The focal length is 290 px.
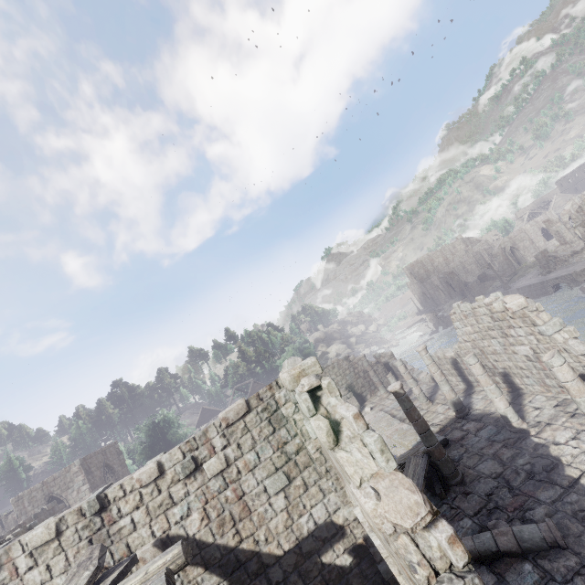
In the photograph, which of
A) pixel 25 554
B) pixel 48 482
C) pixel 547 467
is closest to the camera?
pixel 25 554

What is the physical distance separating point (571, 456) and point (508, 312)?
548cm

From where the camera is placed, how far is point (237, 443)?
25.9 ft

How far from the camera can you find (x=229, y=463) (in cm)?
774

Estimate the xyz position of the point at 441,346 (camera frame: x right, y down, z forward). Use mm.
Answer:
(22274, 8106, 43594)

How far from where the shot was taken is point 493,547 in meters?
7.66

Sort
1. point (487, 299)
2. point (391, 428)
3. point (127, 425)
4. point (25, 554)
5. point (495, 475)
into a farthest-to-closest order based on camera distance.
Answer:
point (127, 425)
point (391, 428)
point (487, 299)
point (495, 475)
point (25, 554)

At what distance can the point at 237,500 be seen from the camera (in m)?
7.56

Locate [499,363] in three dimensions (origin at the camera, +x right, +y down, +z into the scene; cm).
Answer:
(1036, 354, 1463)

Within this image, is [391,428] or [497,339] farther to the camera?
[391,428]

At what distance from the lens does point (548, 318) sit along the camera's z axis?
11562 mm

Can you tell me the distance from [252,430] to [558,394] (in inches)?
517

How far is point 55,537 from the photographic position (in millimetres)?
6977

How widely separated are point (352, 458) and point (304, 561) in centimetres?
526

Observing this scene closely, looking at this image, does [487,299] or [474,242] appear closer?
[487,299]

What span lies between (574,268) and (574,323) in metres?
12.4

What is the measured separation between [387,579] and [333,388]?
5706mm

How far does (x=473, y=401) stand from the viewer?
52.1 ft

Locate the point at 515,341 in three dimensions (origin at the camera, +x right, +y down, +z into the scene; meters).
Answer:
(9.96, 2.19, 13.09)

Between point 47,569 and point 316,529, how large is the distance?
21.1 feet

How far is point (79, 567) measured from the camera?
5859 mm

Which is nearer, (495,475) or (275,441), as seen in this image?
(275,441)

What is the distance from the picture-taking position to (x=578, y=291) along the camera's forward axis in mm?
31656
